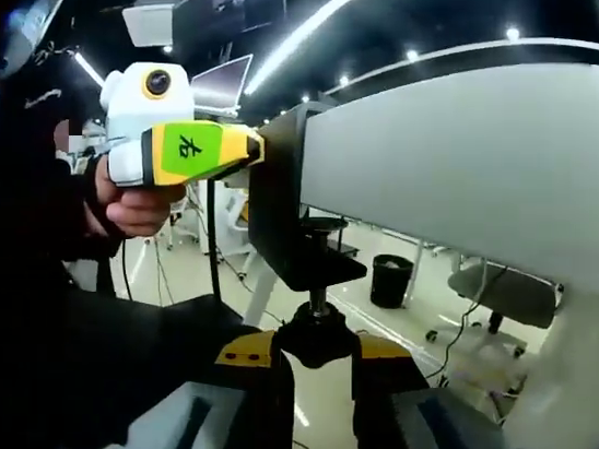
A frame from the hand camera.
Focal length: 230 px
| sensor-to-point at (321, 402) distance (metres) | 0.640 |
| true distance the point at (321, 402) to the point at (423, 350) (metres) | 0.583 |
| estimated depth of the point at (149, 211) (metres) | 0.151 |
| the point at (419, 325) observed depth (metres) | 1.100 |
